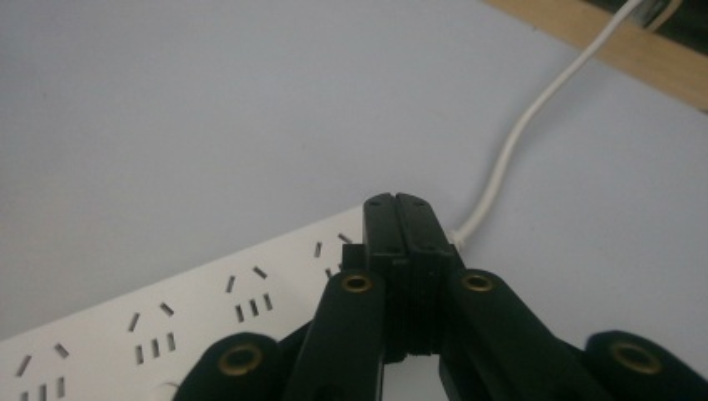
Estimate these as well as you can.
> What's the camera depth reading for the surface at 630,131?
~25.3 cm
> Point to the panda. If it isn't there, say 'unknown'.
unknown
